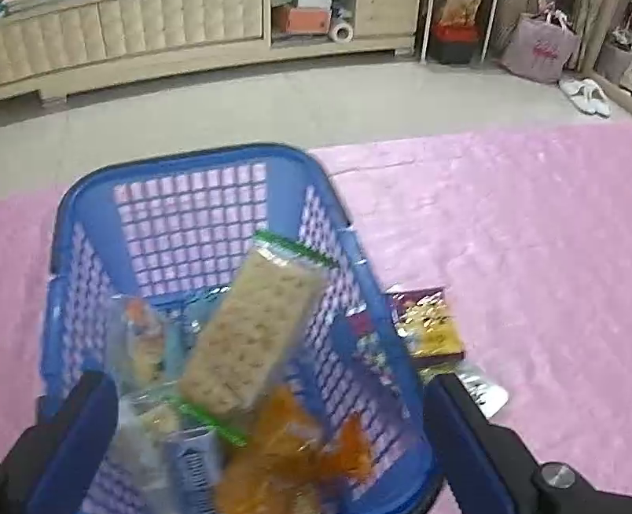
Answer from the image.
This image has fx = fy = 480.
> whether the yellow snack packet at [429, 328] is farther from the viewer than the orange snack bag at [290, 475]
Write 1 for yes and 0 for no.
1
> Which of the pink cloth at [574, 230] and the spot at pixel [97, 200] is at the greater distance from the camera?
The pink cloth at [574, 230]
> Please tell me whether the spot at pixel [288, 124] or the blue basket at [180, 174] is farther from the camera.
The spot at pixel [288, 124]
> Depth to the spot at pixel [251, 200], please. Roughly is fine.
Approx. 343 mm
> Please tell me the depth of the cracker packet at [251, 332] as seen from the camera. Roughly is fine.
Approx. 284 mm
> Please report the distance between the lens and the spot at pixel [310, 361]. Roughly is fine.
Approx. 341 mm
> Is distance camera to the spot at pixel [327, 355] smaller than 200 mm? Write 1 for yes and 0 for no.
0
> How far away from the viewer does the spot at pixel [628, 214] sit? Roughly is fine.
Approx. 500 mm
